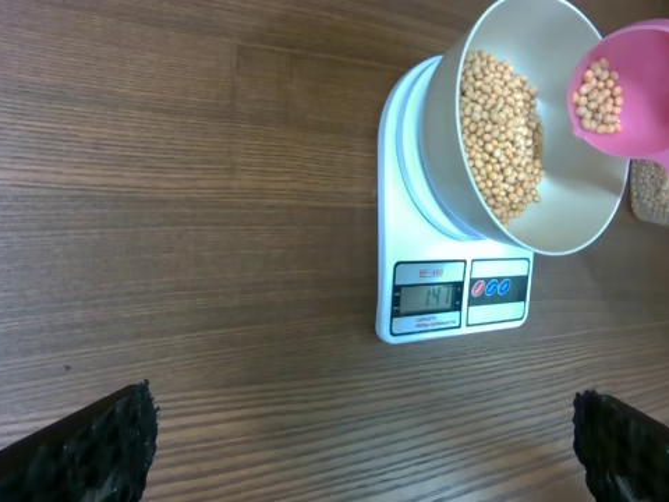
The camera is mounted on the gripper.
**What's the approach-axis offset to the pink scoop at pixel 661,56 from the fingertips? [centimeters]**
Close to 18.9 centimeters.

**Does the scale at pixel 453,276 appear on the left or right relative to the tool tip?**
Going by the photo, right.

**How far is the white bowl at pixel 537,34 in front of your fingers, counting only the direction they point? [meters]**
Approximately 0.281 meters.

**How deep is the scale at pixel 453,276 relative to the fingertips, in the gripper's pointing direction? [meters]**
Roughly 0.236 meters.

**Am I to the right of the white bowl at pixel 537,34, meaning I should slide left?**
nope

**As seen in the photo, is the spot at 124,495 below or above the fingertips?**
In the photo, the spot at 124,495 is below the fingertips.

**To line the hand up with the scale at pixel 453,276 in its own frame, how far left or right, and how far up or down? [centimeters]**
The in-plane displacement from the gripper axis to the scale at pixel 453,276 amounts to 6.0 centimeters to the right and 9.9 centimeters down.

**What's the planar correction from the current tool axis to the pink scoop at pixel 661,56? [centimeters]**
Move the gripper 15.2 centimeters to the right and 6.1 centimeters up.

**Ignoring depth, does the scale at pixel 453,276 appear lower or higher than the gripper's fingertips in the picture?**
The scale at pixel 453,276 is higher in the picture.

